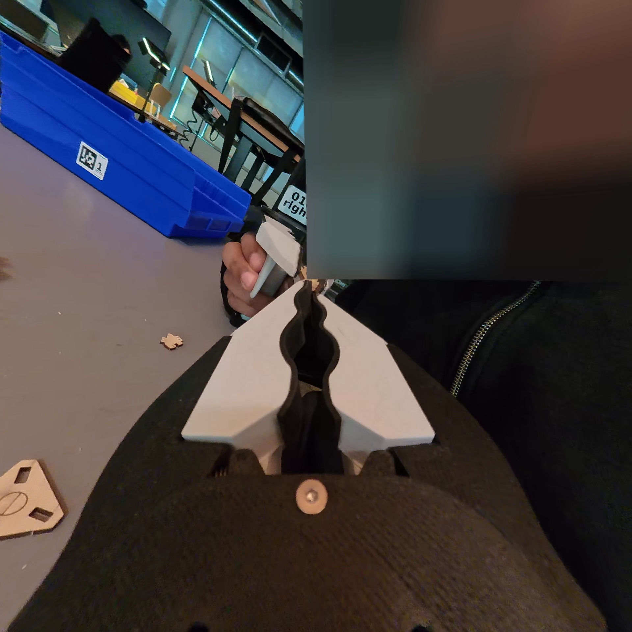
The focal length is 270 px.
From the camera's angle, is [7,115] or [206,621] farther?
[7,115]

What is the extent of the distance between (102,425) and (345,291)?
10.76 inches

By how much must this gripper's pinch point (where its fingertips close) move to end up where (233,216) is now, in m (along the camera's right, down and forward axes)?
(-0.168, -0.189, 0.389)

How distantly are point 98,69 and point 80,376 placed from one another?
253.0 cm

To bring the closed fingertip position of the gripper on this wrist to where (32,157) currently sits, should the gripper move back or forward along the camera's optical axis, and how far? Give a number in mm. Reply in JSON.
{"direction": "forward", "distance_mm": 181}

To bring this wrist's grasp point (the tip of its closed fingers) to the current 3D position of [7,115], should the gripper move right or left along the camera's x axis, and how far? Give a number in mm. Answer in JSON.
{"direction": "left", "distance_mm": 409}

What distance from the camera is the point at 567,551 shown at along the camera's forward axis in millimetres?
123

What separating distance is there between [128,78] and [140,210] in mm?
5565

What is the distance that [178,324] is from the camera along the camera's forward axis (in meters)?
0.234

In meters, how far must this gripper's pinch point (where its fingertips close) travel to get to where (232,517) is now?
0.118

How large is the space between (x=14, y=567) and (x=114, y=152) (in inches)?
16.77

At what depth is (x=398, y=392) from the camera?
7.6cm

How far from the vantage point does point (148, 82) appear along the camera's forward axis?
3953mm

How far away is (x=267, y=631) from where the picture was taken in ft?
0.120

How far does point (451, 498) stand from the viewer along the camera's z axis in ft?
0.164

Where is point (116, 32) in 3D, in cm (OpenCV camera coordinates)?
(-314.7, -448.2, 418.6)

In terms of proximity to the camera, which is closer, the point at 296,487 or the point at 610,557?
the point at 296,487

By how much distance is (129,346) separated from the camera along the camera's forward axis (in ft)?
0.604

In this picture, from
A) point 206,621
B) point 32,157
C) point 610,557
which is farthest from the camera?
point 32,157

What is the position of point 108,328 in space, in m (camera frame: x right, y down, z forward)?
(-0.145, 0.009, 0.186)

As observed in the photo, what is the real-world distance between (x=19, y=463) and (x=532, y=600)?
16.0 cm

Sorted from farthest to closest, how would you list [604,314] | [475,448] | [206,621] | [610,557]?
[604,314]
[610,557]
[475,448]
[206,621]

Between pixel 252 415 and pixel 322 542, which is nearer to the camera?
pixel 322 542

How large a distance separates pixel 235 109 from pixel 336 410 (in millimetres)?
1672

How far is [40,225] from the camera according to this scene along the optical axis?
0.769 feet

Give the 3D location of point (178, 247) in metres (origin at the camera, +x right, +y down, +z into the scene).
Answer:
(-0.196, -0.098, 0.378)

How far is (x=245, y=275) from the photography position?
7.93 inches
